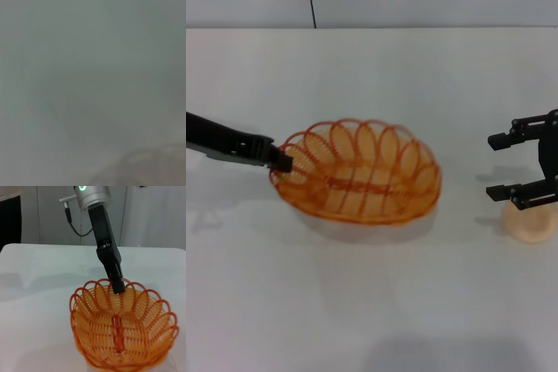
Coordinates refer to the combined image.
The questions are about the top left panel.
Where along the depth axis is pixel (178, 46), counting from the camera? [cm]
35.5 centimeters
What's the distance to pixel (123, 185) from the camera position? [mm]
281 millimeters
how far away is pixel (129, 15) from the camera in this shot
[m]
0.342 meters
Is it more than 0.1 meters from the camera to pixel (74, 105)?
yes
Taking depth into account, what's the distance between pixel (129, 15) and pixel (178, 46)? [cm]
4.5 centimeters
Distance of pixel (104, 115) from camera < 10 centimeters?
no
